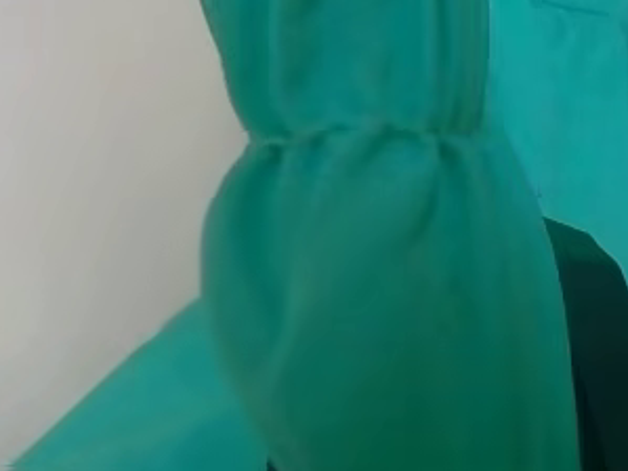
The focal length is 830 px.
Q: Tell me the distance between the camera and the spot at pixel column 328, row 125. [cm] No need to be exact.
A: 6 centimetres
Q: Find the distance between the spot at pixel column 578, row 404 and the camera. [cm] No need to be exact.
A: 6 centimetres
Q: Work out how far the spot at pixel column 299, row 129 is from the camera's viewpoint. [cm] No need to be exact.
A: 6 centimetres
